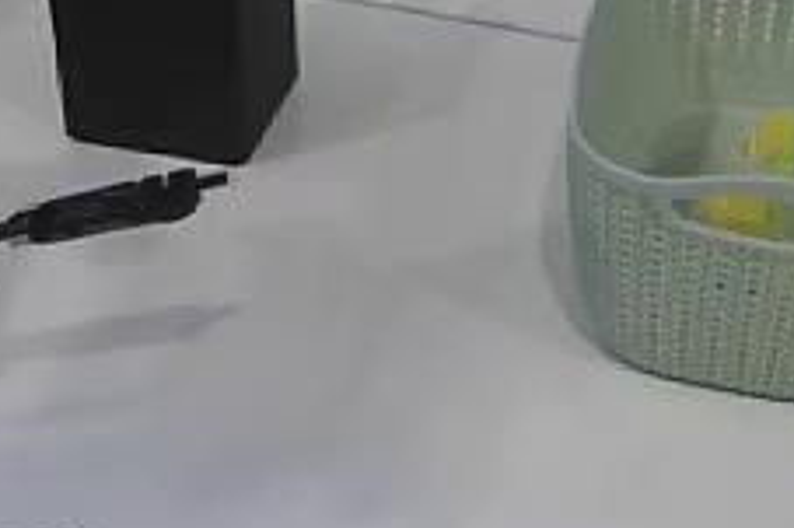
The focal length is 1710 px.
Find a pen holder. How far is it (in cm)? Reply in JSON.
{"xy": [176, 22], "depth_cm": 64.4}
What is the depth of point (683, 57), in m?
0.715
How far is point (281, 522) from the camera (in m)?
0.537
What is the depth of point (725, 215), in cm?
56.4
